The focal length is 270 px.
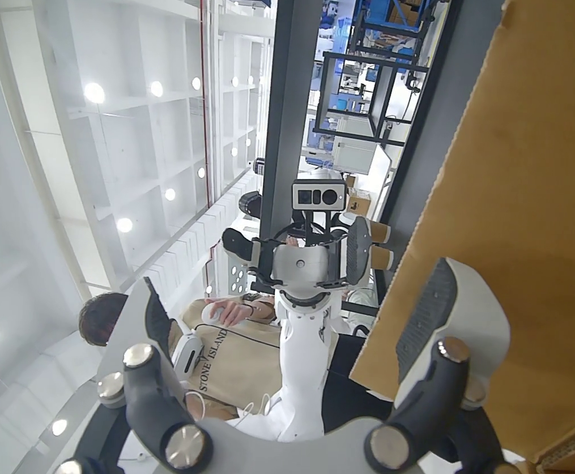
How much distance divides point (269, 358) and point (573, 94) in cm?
83.2

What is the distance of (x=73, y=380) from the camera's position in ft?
11.33

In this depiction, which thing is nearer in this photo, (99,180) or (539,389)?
(539,389)

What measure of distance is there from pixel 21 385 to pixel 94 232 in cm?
185.4

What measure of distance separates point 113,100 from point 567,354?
15.688 feet

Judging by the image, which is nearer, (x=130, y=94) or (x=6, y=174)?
(x=6, y=174)

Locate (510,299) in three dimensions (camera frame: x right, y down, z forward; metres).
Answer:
(0.100, 0.029, 0.115)

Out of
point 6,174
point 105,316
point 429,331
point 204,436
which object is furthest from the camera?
point 6,174

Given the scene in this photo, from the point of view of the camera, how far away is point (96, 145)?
3.61 metres

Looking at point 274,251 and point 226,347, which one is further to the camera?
point 226,347

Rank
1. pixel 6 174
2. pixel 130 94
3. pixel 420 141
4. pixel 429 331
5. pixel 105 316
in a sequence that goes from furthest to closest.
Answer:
pixel 130 94 → pixel 6 174 → pixel 105 316 → pixel 420 141 → pixel 429 331

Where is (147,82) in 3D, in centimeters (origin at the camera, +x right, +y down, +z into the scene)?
(-205.8, -222.1, 406.6)

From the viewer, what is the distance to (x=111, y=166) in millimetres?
3856

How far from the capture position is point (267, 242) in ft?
0.89

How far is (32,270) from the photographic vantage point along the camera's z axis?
3252 millimetres

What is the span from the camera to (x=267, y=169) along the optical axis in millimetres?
548

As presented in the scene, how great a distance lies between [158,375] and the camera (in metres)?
0.07

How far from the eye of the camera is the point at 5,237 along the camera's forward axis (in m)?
2.97

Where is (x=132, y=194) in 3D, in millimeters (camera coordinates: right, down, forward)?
(-2301, -586, 4118)

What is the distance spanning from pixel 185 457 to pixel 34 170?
4.35 meters

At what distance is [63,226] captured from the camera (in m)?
3.49

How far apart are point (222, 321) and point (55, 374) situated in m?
3.74

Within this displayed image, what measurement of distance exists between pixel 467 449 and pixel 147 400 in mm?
83
